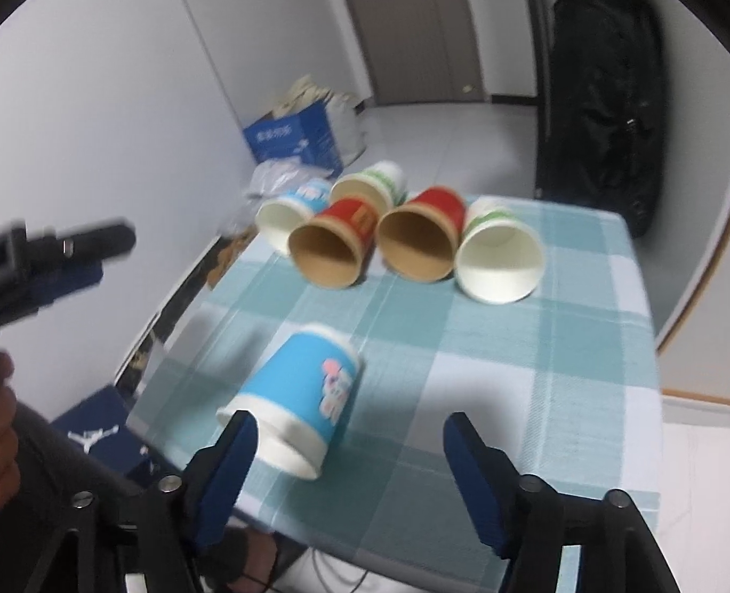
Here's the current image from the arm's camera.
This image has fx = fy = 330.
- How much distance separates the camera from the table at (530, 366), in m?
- 0.210 metres
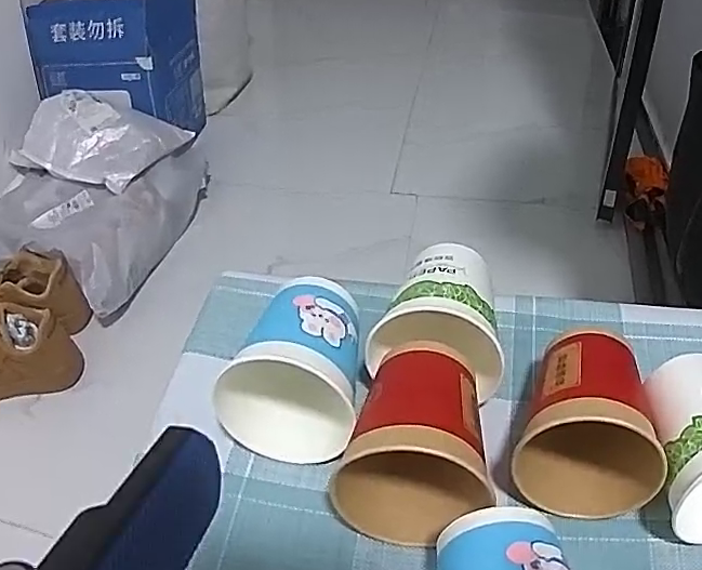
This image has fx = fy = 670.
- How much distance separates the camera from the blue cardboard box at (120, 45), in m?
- 1.144 metres
